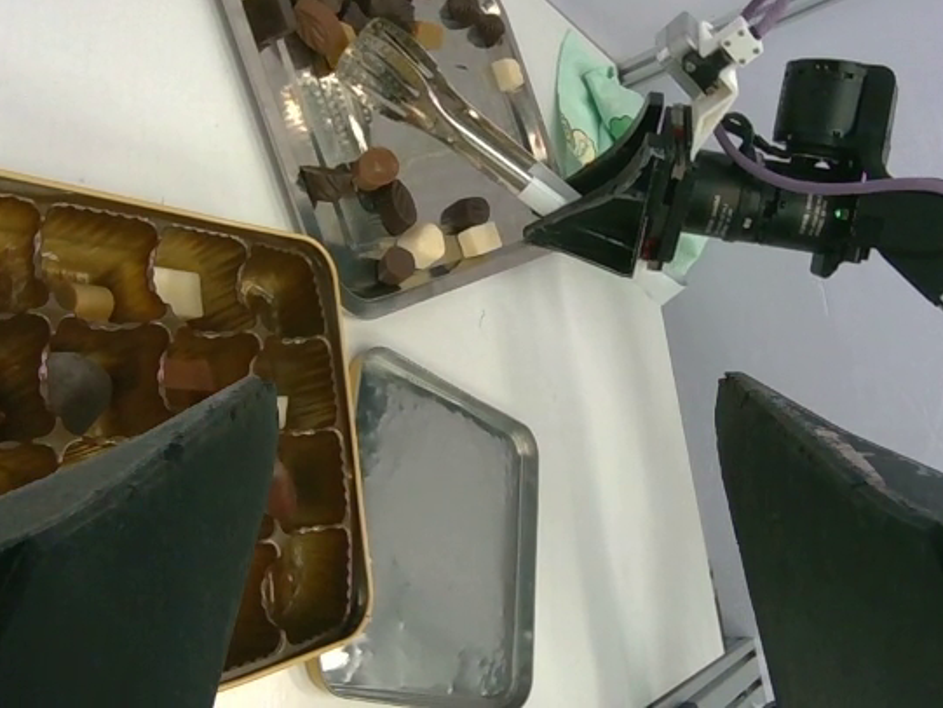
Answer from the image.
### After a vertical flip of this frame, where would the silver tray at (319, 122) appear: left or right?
left

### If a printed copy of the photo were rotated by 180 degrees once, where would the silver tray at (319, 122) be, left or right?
right

